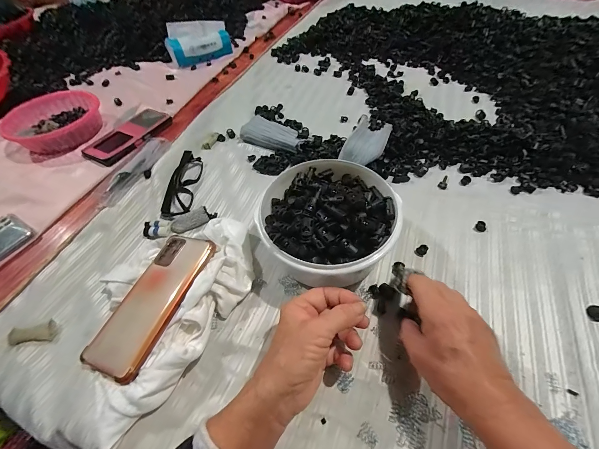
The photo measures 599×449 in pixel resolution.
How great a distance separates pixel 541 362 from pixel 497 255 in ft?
0.397

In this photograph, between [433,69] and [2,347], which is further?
[433,69]

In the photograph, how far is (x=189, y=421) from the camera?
251mm

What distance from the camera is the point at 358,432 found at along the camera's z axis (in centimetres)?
24.8

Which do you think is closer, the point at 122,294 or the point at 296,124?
the point at 122,294

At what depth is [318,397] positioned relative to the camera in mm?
265

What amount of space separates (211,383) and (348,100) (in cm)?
55.7

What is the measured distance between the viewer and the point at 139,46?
0.822m

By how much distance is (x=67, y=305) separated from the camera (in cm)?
33.9

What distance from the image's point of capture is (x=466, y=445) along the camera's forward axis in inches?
9.43

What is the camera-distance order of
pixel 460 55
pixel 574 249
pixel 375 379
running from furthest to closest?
pixel 460 55 → pixel 574 249 → pixel 375 379

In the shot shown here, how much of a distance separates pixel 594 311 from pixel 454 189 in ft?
0.676

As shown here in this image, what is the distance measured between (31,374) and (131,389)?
0.143 m

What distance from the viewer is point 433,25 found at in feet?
2.144

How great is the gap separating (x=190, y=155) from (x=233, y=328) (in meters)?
0.306

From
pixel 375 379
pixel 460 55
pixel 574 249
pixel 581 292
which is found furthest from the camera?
pixel 460 55

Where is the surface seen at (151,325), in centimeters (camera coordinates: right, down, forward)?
(-15.2, 10.4, 28.1)

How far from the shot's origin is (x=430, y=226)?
1.229 ft

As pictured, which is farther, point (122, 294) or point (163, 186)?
point (163, 186)

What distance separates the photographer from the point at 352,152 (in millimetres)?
414

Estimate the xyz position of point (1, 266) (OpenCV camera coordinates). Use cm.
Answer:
(-41.7, 5.9, 38.3)

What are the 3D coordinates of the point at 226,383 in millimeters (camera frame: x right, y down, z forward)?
(-74, 161, 277)

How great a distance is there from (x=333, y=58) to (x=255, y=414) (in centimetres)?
75.8
